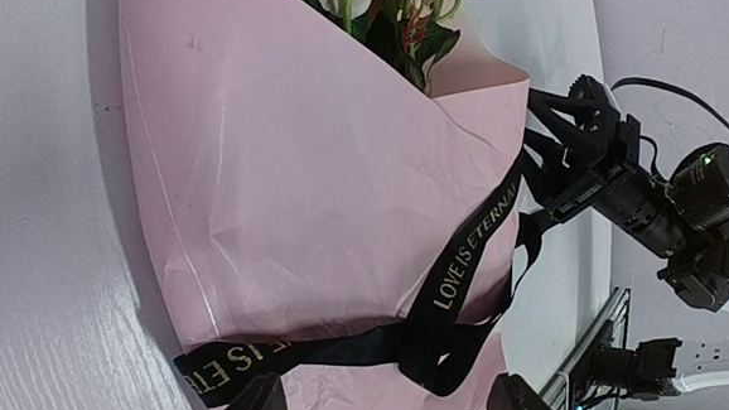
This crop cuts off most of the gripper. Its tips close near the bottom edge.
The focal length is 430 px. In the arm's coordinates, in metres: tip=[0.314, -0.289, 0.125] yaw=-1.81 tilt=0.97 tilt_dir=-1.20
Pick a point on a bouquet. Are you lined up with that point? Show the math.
Bouquet: at (309, 187)
Going straight down, the gripper lands at: (233, 324)
Error right in the image ~ 0.031 m
Error up in the image ~ 0.051 m
Image right, in the arm's axes = (cos(yaw), sin(yaw)) = (cos(-1.81), sin(-1.81)) = (-0.237, -0.972)
Image up, in the arm's axes = (-sin(yaw), cos(yaw)) = (0.972, -0.237)
Move = error right * image right + error up * image up = 0.031 * (-0.237, -0.972) + 0.051 * (0.972, -0.237) = (0.042, -0.042) m
Goal = tip + move = (0.314, -0.289) + (0.042, -0.042) = (0.356, -0.331) m
Distance to move = sqrt(0.042**2 + (-0.042)**2) = 0.059 m
Lined up (within 0.02 m)? 0.059 >= 0.02, so no
